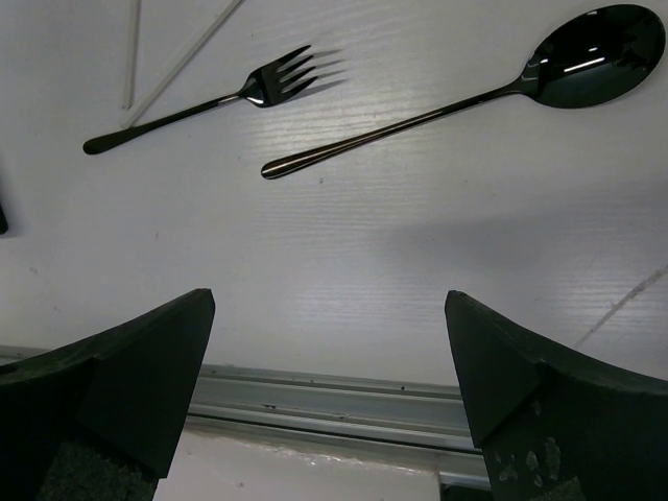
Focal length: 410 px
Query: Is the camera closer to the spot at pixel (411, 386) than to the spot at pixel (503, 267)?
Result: No
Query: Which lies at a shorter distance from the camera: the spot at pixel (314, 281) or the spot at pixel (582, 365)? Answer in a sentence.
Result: The nearer one is the spot at pixel (582, 365).
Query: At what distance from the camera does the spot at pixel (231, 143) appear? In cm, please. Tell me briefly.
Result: Roughly 26.7 cm.
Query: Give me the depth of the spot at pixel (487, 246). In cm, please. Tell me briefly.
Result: 22.7 cm from the camera.
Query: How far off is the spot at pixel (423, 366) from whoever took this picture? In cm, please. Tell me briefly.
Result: Roughly 26.2 cm from the viewpoint.
